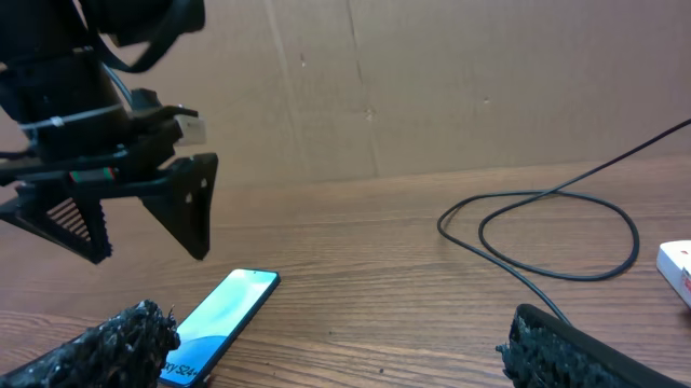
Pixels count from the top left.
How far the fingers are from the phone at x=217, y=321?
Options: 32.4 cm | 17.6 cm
32.4 cm
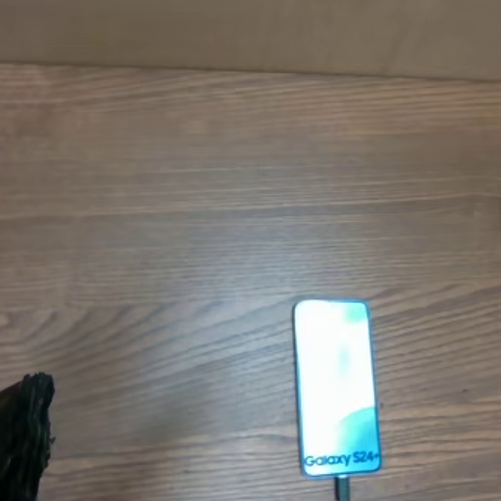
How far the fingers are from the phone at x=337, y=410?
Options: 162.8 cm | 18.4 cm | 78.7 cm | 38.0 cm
38.0 cm
